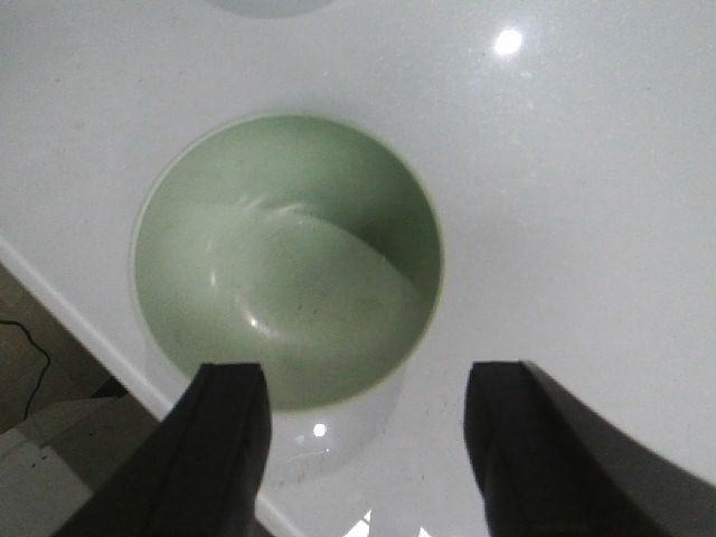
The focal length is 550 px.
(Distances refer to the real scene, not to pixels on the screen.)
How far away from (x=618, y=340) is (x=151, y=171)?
25.8 centimetres

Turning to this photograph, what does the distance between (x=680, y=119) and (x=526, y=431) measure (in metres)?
0.263

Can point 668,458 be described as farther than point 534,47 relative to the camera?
No

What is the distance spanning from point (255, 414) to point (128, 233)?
228 millimetres

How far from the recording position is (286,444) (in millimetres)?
277

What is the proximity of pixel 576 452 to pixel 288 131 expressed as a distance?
0.189 m

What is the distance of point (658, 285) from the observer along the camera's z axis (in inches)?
10.91

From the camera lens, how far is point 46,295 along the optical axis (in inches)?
11.66

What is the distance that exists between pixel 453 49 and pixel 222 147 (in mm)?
142

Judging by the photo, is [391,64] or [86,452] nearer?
[391,64]

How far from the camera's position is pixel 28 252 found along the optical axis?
0.984 feet

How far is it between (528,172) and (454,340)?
9.6 cm

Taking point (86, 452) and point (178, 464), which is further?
point (86, 452)

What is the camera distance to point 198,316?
0.268 meters

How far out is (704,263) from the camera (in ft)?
0.910

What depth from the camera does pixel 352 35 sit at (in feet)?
1.003

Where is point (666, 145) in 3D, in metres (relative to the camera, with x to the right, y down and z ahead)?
(0.161, -0.056, 0.287)

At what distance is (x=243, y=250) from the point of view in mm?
290

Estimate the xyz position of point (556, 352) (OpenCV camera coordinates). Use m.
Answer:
(0.101, 0.049, 0.276)

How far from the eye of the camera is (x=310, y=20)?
30.8 centimetres

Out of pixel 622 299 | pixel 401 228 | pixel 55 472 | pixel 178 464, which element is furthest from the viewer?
pixel 55 472

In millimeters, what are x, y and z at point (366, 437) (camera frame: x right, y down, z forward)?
(6, 91, 275)

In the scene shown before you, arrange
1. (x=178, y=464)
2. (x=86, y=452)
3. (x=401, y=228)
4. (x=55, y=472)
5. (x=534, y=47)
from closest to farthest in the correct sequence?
(x=178, y=464) < (x=401, y=228) < (x=534, y=47) < (x=55, y=472) < (x=86, y=452)
